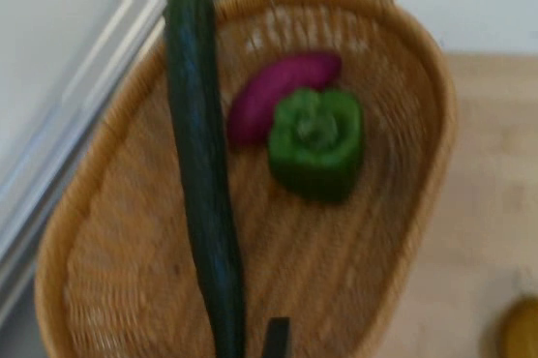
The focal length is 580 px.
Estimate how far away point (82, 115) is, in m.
0.595
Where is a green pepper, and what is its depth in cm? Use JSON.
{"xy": [316, 133], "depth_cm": 40.6}
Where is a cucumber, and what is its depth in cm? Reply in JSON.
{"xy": [194, 101], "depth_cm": 43.4}
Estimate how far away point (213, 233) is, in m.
0.430
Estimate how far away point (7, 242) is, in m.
0.561
